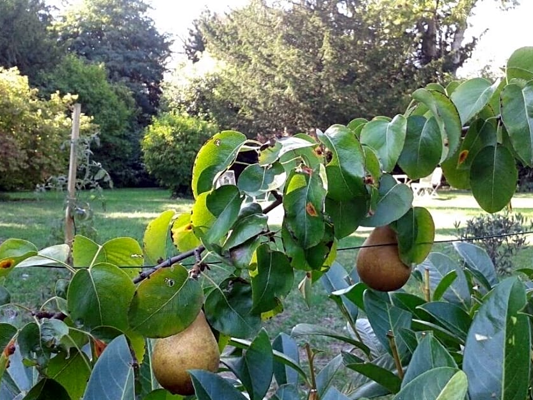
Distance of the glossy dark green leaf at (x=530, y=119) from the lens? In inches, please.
roughly 35.8 in
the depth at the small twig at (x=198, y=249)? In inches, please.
roughly 35.7 in
